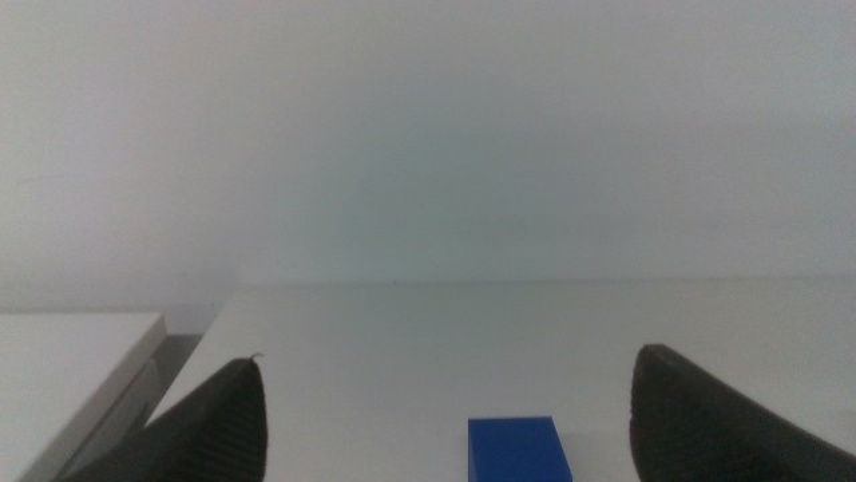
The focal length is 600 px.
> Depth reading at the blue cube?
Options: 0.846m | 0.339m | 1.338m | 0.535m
0.339m
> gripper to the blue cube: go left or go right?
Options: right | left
right
